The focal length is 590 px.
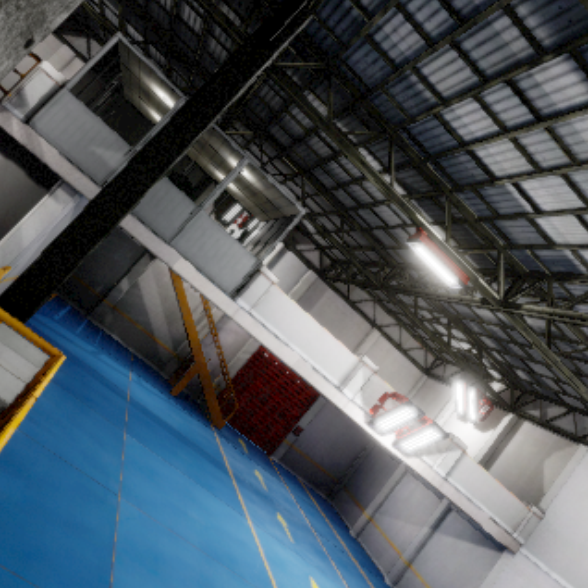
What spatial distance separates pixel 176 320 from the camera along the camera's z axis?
2707cm

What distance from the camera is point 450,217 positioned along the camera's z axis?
13.2 m

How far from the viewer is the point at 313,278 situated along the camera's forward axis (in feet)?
92.5

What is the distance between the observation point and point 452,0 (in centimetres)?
823

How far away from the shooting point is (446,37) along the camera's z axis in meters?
8.86

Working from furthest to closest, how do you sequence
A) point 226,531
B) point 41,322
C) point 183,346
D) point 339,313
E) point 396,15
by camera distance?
point 339,313, point 183,346, point 41,322, point 226,531, point 396,15

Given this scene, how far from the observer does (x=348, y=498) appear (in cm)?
2821

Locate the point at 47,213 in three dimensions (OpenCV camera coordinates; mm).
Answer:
(-5600, -1853, 14353)

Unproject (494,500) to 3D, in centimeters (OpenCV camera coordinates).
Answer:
(627, 638, 1771)

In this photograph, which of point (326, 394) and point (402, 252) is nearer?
point (326, 394)

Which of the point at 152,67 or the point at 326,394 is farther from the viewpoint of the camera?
the point at 326,394

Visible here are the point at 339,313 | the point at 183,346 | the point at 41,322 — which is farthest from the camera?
the point at 339,313

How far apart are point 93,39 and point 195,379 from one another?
1502 centimetres

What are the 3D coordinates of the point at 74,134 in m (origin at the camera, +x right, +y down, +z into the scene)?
(-4.94, -3.68, 14.24)

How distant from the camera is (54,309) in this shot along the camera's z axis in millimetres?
22682

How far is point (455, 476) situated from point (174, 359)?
46.5 feet

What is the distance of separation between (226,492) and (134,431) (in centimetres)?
324

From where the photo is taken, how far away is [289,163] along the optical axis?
20.0 meters

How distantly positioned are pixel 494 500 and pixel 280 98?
13.5m

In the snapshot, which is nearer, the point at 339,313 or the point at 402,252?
the point at 402,252

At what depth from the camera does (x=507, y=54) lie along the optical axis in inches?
326

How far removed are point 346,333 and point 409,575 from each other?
11.4 meters

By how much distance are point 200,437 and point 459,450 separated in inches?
356
